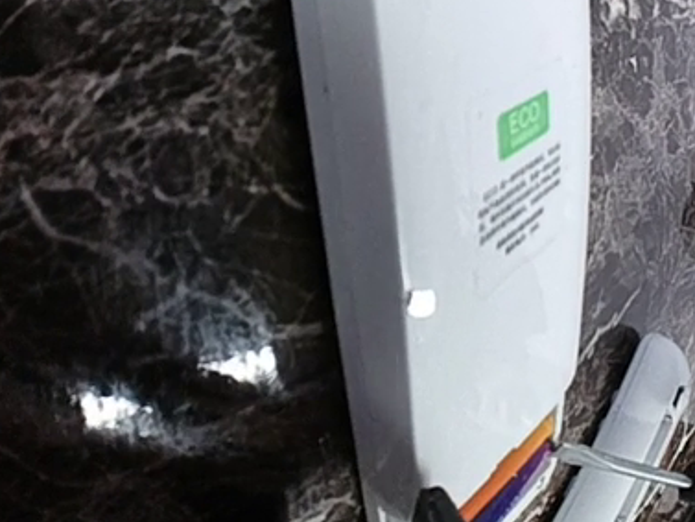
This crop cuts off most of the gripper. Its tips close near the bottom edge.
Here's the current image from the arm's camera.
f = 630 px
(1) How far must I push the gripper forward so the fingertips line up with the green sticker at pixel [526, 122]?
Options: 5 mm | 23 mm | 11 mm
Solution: 23 mm
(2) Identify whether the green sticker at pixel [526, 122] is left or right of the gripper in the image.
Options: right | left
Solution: right
